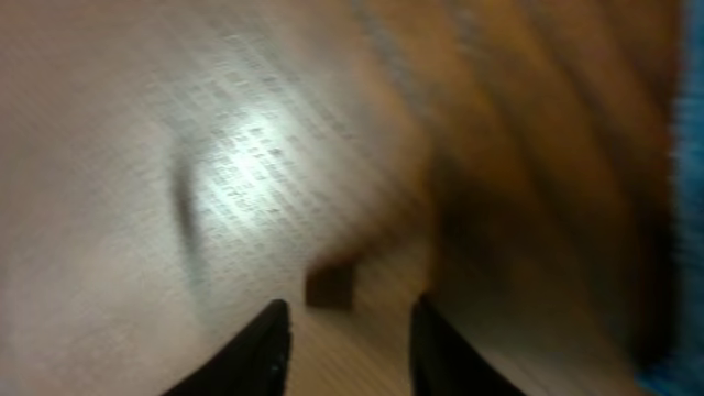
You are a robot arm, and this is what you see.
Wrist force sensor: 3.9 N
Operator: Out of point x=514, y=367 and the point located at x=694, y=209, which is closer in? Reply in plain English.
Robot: The nearer one is the point located at x=694, y=209.
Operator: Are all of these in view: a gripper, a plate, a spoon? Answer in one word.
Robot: No
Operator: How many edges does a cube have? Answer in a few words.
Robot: Twelve edges
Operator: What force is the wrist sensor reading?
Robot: The wrist sensor is reading 3.9 N.
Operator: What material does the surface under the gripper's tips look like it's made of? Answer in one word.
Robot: Wood
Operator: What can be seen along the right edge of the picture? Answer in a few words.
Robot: A blurry blue object
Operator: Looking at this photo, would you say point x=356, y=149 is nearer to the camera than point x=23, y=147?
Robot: yes
